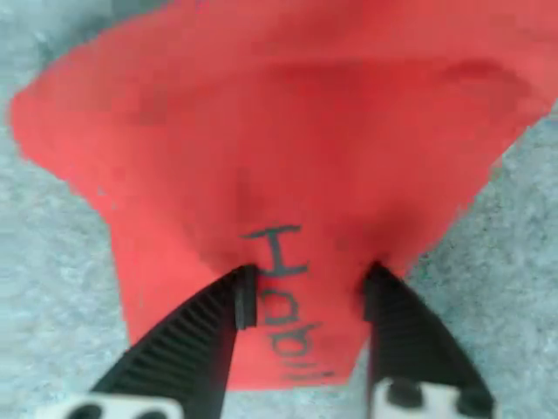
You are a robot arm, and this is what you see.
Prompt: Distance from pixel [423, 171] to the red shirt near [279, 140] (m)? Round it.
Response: 0.06

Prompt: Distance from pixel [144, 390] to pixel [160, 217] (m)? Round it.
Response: 0.09

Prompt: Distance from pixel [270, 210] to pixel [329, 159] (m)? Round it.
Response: 0.03

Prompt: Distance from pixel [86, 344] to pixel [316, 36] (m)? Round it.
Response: 0.19

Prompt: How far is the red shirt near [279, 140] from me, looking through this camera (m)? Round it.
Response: 0.15

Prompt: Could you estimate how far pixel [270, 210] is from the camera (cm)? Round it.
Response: 16

